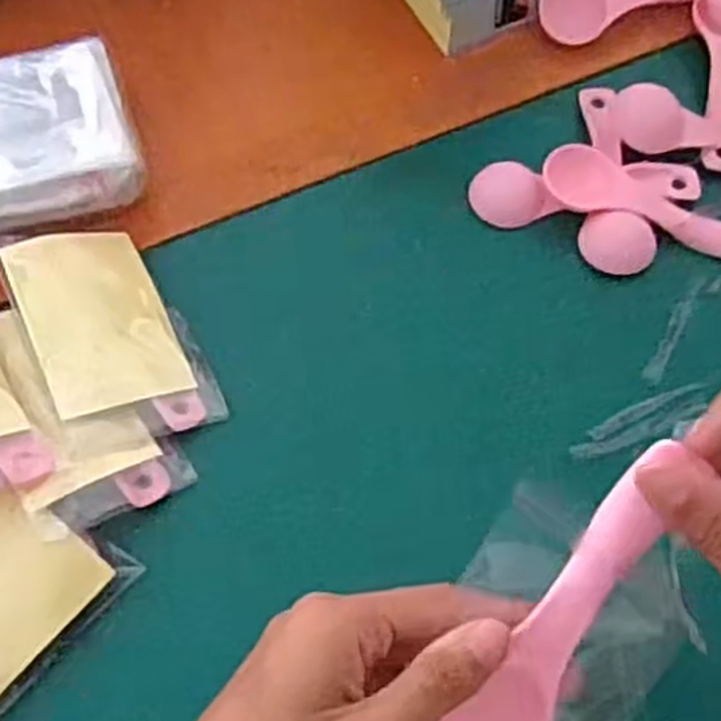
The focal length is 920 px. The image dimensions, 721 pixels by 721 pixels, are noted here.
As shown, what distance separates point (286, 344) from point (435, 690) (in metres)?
0.218

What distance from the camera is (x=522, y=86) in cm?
49.7

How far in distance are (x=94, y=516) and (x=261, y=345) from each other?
0.109 meters

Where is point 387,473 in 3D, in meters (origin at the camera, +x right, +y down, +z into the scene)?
(0.012, 0.051, 0.414)

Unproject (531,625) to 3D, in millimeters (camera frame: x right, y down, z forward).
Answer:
(49, 76, 258)

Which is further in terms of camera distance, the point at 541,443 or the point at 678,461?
the point at 541,443

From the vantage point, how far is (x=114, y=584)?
0.377 m

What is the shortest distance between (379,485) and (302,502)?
0.035 meters

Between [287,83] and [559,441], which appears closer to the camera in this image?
[559,441]

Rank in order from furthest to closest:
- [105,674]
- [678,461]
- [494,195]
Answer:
[494,195] → [105,674] → [678,461]

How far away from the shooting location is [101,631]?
1.221 ft

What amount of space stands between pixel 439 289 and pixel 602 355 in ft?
0.276

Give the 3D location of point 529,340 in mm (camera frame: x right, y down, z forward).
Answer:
(81, -9, 439)

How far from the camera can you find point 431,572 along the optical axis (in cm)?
40.3

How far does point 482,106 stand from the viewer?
0.493 meters

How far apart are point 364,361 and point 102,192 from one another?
144 mm

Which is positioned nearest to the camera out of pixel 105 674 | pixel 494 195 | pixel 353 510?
pixel 105 674

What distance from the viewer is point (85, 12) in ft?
1.674

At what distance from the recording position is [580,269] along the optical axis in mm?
451

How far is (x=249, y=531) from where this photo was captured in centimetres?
39.9

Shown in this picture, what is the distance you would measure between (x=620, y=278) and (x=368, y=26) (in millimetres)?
200

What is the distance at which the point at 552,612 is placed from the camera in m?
0.257

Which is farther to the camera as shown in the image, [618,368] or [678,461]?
[618,368]
